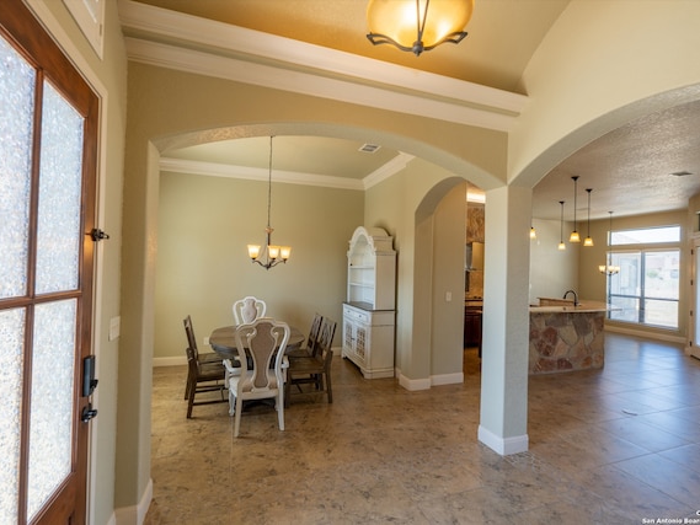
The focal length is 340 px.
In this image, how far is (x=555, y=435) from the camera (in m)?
3.30

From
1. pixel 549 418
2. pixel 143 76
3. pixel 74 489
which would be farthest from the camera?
pixel 549 418

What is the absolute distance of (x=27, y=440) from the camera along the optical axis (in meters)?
1.11

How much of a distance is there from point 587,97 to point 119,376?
11.6 feet

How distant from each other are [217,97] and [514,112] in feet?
7.73

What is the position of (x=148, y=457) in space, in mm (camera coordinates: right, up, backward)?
(-1353, -1315, -2288)

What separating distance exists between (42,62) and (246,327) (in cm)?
231

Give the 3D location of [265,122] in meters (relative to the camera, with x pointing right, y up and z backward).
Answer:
(-0.57, 0.95, -2.29)

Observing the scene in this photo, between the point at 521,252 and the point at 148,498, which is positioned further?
the point at 521,252

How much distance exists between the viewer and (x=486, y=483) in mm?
2554

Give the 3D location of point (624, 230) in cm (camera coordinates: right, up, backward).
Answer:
(747, 87, -909)

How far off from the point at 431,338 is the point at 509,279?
1.93 meters

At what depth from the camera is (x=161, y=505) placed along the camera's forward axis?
2.28m

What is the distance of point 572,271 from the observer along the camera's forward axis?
10.1 metres

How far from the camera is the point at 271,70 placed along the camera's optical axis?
2234 millimetres

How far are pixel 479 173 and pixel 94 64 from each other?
2.70 m

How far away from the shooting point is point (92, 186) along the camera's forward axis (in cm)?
159

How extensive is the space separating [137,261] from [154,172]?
0.62 m

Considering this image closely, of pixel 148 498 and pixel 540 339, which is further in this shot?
pixel 540 339

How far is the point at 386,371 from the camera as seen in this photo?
16.2 ft

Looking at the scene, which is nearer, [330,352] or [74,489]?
[74,489]

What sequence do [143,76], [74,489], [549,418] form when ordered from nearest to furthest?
[74,489]
[143,76]
[549,418]

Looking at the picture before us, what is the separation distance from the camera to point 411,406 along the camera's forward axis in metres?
3.96
